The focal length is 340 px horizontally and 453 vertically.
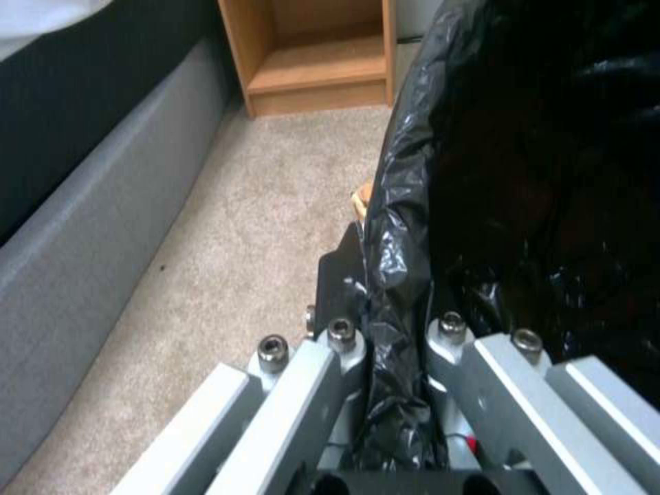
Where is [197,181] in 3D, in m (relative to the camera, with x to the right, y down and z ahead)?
(-0.313, -0.124, 0.795)

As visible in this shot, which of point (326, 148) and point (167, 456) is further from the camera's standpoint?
point (326, 148)

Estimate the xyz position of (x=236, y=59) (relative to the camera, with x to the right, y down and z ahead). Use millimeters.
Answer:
(-237, -368, 849)

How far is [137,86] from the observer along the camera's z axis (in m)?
0.615

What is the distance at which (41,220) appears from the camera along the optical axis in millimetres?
459

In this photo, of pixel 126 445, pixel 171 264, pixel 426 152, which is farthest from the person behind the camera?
pixel 171 264

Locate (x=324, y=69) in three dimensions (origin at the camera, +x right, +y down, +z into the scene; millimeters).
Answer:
(-12, -358, 877)

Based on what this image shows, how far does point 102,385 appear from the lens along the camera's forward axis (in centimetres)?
50.9

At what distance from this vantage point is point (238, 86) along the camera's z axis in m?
1.022

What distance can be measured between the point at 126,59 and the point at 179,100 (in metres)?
0.137

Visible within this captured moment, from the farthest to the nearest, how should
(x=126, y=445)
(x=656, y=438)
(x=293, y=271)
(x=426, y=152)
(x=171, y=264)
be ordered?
(x=171, y=264), (x=293, y=271), (x=126, y=445), (x=426, y=152), (x=656, y=438)

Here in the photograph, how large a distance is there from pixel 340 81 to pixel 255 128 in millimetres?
246

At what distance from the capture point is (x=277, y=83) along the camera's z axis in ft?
2.884

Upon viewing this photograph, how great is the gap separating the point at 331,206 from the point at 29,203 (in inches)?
18.24

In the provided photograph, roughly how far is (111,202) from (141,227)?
0.079 m

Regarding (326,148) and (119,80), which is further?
(326,148)

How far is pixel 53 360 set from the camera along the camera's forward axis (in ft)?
1.550

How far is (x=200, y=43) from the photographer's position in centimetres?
79.3

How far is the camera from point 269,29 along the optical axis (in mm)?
1006

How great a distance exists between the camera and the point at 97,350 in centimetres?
54.4

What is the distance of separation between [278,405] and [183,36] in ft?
2.678

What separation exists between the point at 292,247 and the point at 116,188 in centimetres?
30.5

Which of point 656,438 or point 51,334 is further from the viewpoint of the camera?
point 51,334
